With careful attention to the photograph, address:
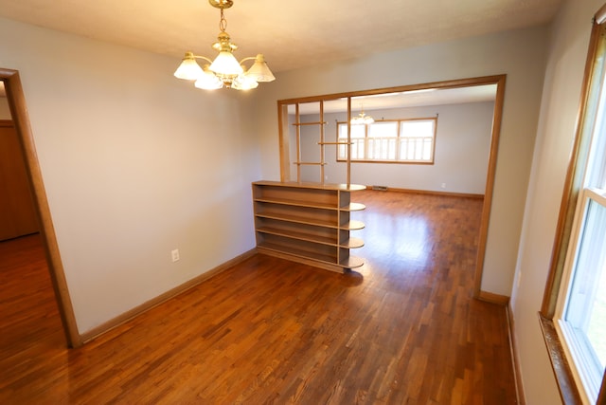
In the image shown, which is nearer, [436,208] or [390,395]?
[390,395]

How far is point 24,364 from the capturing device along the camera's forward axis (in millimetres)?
1999

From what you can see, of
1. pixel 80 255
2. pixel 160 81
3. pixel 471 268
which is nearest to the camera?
pixel 80 255

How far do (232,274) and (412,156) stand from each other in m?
6.54

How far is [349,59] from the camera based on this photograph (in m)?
2.96

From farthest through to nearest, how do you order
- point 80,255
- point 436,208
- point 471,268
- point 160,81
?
point 436,208, point 471,268, point 160,81, point 80,255

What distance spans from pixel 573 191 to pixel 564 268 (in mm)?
344

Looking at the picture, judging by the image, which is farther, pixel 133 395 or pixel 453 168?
pixel 453 168

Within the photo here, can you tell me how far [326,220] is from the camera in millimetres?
3453

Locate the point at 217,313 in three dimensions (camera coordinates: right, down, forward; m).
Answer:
(-0.81, 1.04, 2.57)

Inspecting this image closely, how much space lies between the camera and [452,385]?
68.9 inches

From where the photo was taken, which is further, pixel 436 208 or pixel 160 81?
pixel 436 208

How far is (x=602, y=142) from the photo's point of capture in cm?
106

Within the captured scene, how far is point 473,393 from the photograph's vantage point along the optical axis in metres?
1.69

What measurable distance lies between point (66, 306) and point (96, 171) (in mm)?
1079

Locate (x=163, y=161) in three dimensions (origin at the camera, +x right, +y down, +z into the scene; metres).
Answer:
(-1.38, -0.40, 2.70)

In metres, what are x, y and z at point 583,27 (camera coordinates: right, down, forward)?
(1.30, -0.81, 1.26)

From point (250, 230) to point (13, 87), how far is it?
2656 mm

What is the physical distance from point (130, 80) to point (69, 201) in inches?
44.4

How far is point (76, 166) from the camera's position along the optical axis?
2.11 metres

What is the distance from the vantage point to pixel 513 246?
252 centimetres

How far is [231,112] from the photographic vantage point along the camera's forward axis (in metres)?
3.37

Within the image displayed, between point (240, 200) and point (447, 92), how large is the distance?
15.0 feet
